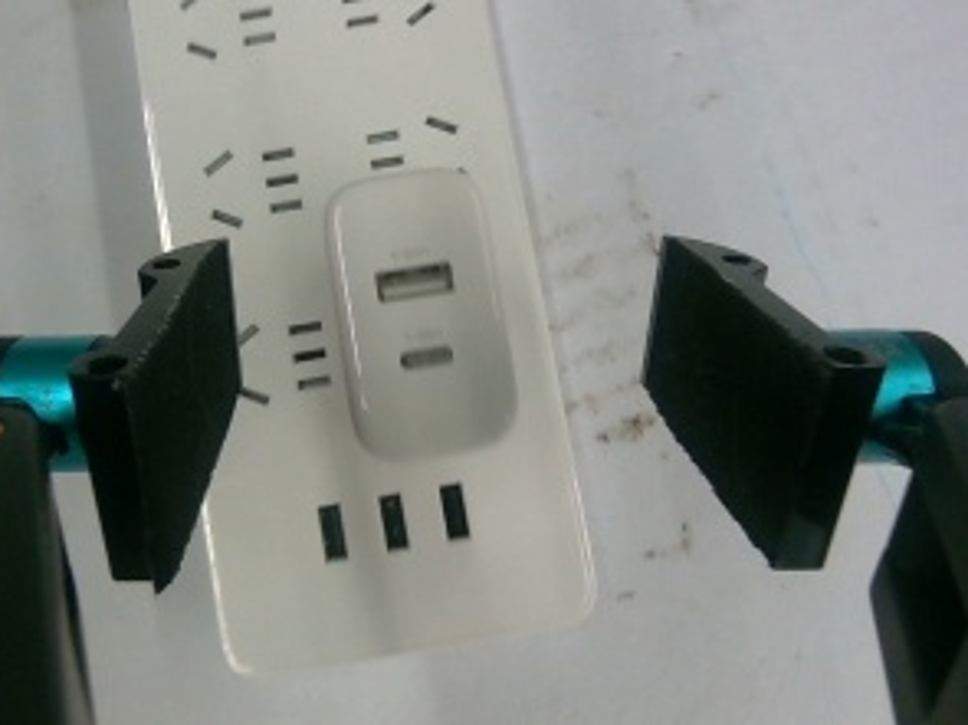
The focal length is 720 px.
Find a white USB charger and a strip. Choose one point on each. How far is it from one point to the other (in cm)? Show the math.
White USB charger: pixel (424, 323), depth ≈ 16.5 cm
Strip: pixel (300, 70), depth ≈ 17.1 cm
Offset in the image plane ≈ 6.8 cm
Depth offset = 17.1 - 16.5 = 0.6 cm
Straight-line distance = √(offset in the image plane² + depth offset²) = √(6.8² + 0.6²) = 6.8 cm
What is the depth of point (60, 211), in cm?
20.0
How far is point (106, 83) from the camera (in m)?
0.203
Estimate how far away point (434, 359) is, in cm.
16.4
